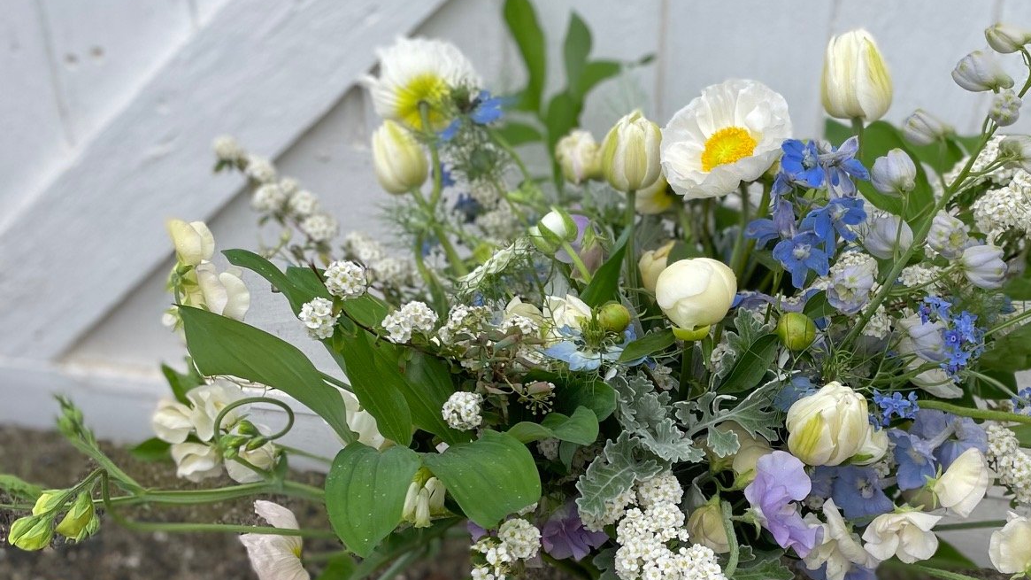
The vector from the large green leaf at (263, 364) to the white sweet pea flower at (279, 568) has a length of 10.7 cm.
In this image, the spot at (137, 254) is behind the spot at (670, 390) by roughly 43.5 cm.
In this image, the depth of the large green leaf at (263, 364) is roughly 89.2 cm.
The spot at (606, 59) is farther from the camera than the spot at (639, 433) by 36.6 cm.
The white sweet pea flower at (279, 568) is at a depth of 92.3 cm.
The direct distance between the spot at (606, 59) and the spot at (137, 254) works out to 39.1 cm.
